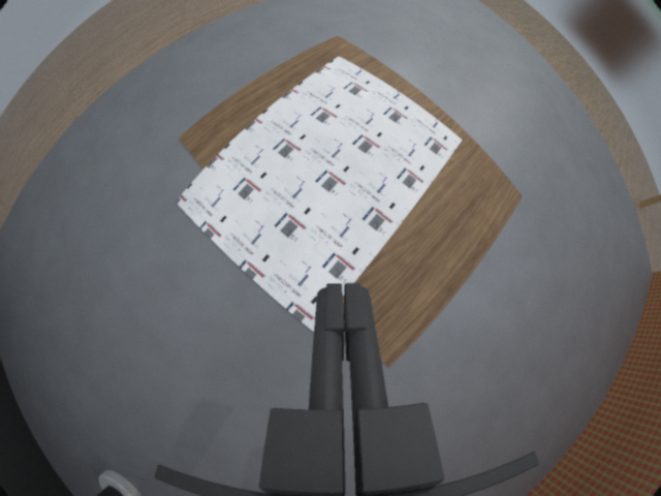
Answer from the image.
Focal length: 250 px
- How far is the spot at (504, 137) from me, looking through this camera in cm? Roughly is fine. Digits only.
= 29
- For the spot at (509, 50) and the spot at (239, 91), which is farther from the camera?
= spot at (509, 50)
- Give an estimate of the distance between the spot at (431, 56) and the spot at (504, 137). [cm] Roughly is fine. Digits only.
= 18
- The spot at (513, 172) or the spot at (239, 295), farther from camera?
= spot at (513, 172)
